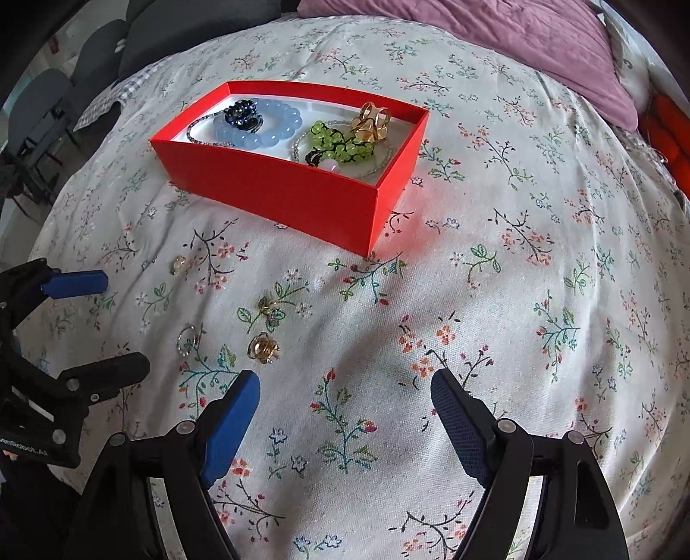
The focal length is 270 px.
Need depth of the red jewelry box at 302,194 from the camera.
12.5 centimeters.
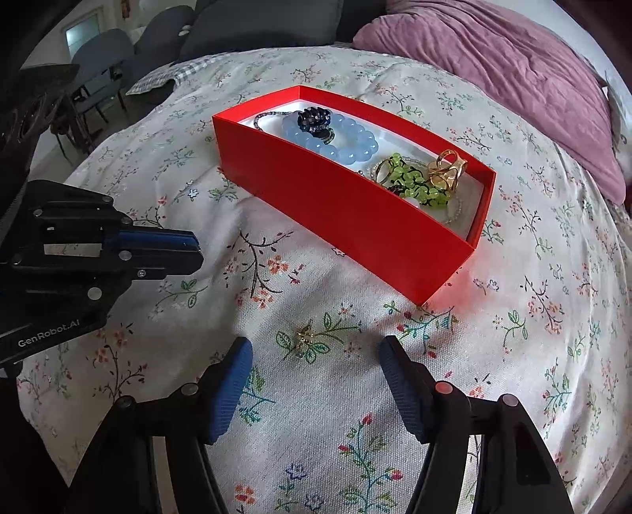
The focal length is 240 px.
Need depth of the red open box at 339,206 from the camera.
11.9 centimeters.
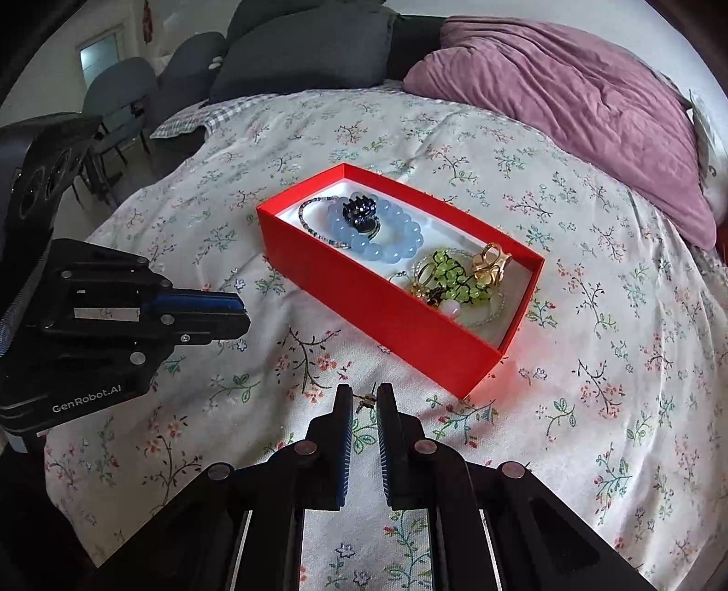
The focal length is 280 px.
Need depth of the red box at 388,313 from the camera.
15.3 centimeters.
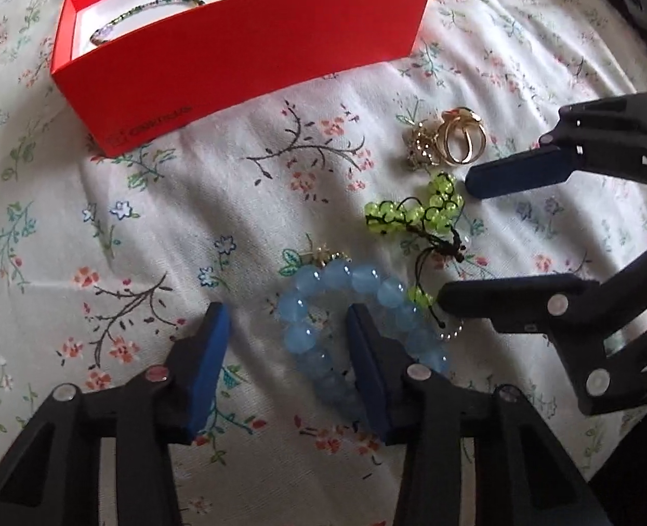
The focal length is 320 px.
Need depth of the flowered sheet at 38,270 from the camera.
9.9 centimeters.
